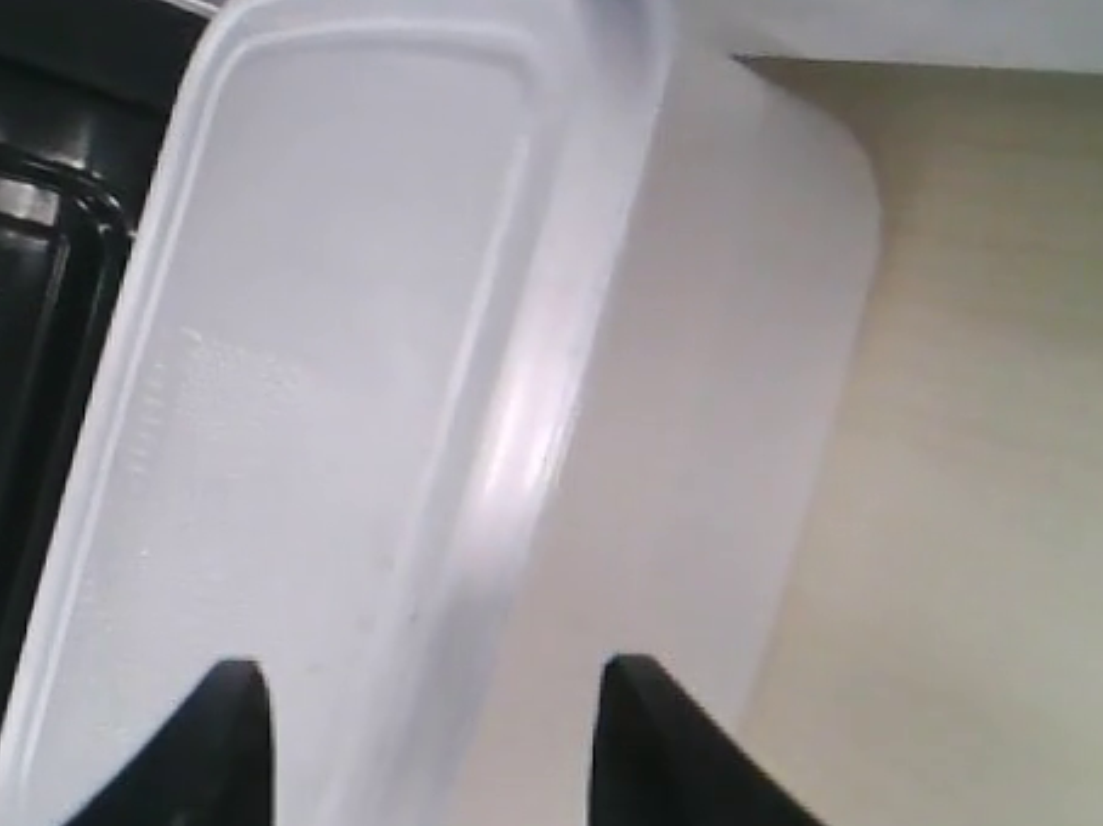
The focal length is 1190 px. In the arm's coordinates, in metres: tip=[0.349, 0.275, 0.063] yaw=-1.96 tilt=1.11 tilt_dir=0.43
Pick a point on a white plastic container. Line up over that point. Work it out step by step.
White plastic container: at (394, 377)
Where the gripper would land: (898, 765)
Offset right in the image ≈ -0.029 m
Offset up in the image ≈ 0.051 m
Image right, in the arm's axes = (cos(yaw), sin(yaw)) = (cos(-1.96), sin(-1.96)) = (-0.379, -0.925)
Image up, in the arm's axes = (-sin(yaw), cos(yaw)) = (0.925, -0.379)
Move = offset right × image right + offset up × image up = -0.029 × (-0.379, -0.925) + 0.051 × (0.925, -0.379) = (0.058, 0.007) m
Target = tip + move = (0.349, 0.275) + (0.058, 0.007) = (0.407, 0.282) m
Length of the move = √(0.058² + 0.007²) = 0.058 m
Already lined up (within 0.02 m)? 0.058 ≥ 0.02, so no
